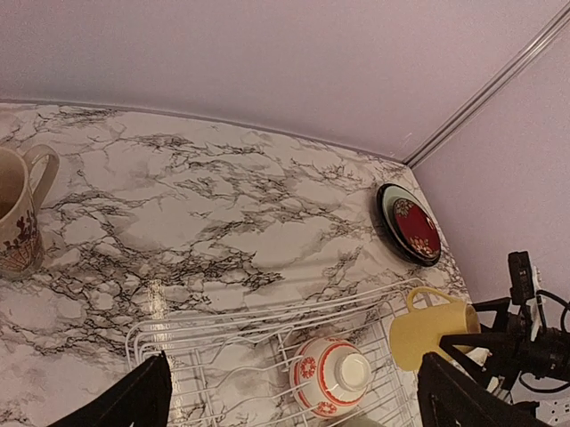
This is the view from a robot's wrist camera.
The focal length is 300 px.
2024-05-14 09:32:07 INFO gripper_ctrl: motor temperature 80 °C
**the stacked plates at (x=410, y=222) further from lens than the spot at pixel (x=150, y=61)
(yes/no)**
yes

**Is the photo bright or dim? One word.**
Dim

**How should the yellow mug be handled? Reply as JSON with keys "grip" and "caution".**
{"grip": "hold firmly by the handle or body", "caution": "avoid knocking it against the rack"}

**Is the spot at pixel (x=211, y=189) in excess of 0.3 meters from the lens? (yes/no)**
yes

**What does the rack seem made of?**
Coated metal wire

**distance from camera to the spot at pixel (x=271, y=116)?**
0.612 meters

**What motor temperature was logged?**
80 °C

